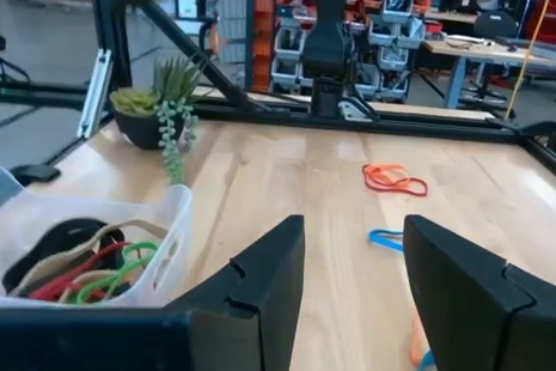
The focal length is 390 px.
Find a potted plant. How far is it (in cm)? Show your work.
Pixel: (154, 119)
Opposite edges: (115, 115), (194, 121)
Apparent span = sqrt((194 - 115)^2 + (121 - 115)^2) = 79 px
True span: about 10.3 cm
Depth = focal length * true span / apparent span = 390 * 10.3 / 79 = 50.8 cm
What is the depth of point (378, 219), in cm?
44.6
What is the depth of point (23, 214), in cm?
39.4
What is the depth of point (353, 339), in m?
0.30
